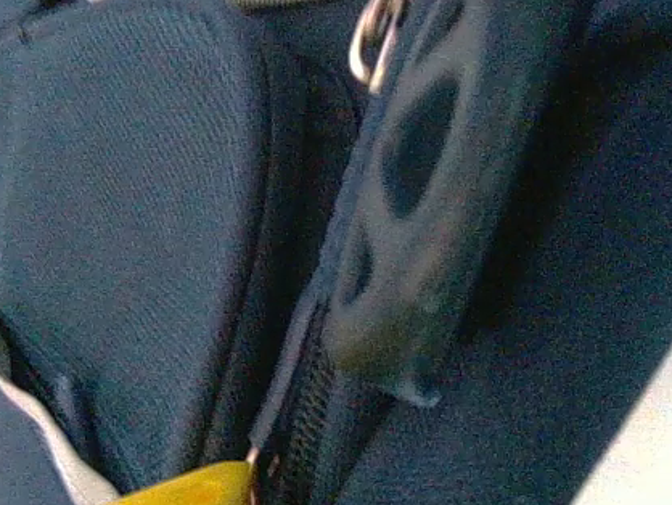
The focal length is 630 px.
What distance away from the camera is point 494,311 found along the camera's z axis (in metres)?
0.064

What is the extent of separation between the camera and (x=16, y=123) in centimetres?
19.2

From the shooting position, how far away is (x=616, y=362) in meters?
0.059

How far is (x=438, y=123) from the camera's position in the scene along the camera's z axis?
2.54 inches

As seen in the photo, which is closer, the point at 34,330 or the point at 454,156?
the point at 454,156

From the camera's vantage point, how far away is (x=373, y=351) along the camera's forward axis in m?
0.064

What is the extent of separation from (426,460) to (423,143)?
0.108 ft

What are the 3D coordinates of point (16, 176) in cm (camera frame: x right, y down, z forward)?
(-9.9, -2.4, 19.2)

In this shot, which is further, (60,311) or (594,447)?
(60,311)

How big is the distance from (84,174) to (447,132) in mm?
134

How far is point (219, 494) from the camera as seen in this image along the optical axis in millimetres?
78

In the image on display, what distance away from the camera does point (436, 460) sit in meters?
0.065

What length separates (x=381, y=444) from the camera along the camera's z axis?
72mm

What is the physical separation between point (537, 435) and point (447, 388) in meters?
0.010

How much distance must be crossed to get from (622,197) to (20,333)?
179 millimetres

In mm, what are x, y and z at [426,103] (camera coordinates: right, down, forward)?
(9, -15, 67)

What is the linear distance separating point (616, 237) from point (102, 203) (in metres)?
0.137

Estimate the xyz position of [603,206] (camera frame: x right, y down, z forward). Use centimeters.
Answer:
(2.5, -0.4, 6.1)

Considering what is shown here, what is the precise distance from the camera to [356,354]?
2.60 inches

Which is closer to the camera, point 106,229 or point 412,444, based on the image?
point 412,444

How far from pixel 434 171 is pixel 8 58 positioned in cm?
18.2
